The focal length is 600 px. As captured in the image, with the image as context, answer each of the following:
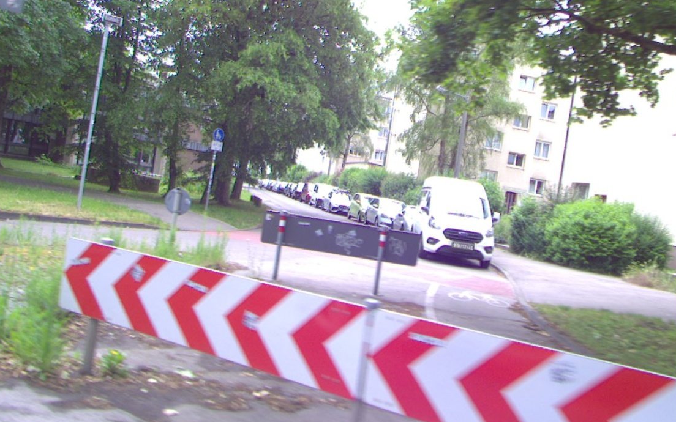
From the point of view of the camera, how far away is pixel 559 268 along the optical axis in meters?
18.1

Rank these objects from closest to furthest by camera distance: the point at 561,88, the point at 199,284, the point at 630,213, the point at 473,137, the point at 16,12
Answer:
the point at 16,12 < the point at 199,284 < the point at 561,88 < the point at 630,213 < the point at 473,137

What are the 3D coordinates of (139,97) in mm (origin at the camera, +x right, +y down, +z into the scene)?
(-7252, -4031, 22571)

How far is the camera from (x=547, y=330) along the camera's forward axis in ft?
26.9

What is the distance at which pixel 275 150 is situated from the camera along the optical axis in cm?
2283

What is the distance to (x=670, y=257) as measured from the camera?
1881cm

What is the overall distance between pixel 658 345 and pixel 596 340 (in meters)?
0.79

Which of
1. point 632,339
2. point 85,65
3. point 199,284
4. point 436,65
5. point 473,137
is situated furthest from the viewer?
point 473,137

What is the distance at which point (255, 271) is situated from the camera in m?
9.68

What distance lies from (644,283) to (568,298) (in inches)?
186

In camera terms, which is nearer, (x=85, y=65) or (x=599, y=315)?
(x=599, y=315)

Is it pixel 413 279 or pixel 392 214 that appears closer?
pixel 413 279

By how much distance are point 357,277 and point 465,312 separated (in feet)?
8.67

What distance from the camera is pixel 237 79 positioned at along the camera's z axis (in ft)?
72.4

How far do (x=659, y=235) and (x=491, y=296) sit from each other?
34.5ft

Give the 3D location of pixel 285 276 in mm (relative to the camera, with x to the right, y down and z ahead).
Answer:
(-855, 1043, 10187)

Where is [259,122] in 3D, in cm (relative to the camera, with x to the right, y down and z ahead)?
(-267, -296, 2089)

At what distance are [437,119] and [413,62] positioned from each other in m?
29.3

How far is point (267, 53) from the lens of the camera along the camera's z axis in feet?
65.4

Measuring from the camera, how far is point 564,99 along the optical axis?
38.6ft

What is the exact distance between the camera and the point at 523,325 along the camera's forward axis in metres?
8.58

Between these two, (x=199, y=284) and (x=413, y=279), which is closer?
(x=199, y=284)

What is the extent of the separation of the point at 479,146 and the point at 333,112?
2468 cm
